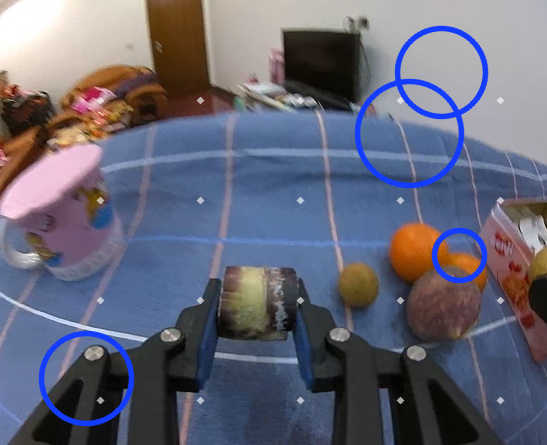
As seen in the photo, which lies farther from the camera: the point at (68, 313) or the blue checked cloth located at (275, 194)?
blue checked cloth located at (275, 194)
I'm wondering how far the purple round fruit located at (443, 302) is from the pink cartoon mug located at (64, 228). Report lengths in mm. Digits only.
249
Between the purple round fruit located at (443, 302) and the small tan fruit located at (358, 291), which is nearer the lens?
purple round fruit
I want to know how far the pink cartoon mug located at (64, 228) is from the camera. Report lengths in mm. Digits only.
138
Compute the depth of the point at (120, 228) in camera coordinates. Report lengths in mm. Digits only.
196
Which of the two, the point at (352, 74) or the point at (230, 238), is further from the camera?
point at (352, 74)
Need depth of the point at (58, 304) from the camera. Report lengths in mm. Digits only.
145
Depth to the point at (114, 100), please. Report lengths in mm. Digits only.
2428
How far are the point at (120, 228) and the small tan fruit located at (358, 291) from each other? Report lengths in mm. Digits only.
195
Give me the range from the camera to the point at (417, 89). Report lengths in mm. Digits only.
1070
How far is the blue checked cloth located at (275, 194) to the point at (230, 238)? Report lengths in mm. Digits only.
59
